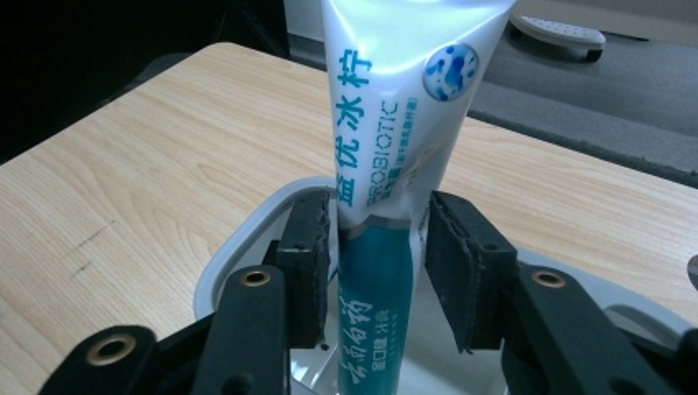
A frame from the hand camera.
How much farther from the viewer is the white cup at (239, 247) than point (397, 333)?
24 mm

Work out how far point (481, 35) is from the camera's viewpoint.
63 mm

Can you tell how far point (562, 153) is from the camera?
312 mm

Judging from the image, how far is the white cup at (239, 247) from point (481, 35)?
104 mm

If I drew a straight line from point (557, 191) to point (18, 288), how long would it be?
405 mm

Point (18, 288) — depth?
248 mm

Tell me how far into the scene point (308, 262) sits, measured from the camera.
73 mm

Please give distance of point (397, 333) from point (308, 262).
49 mm

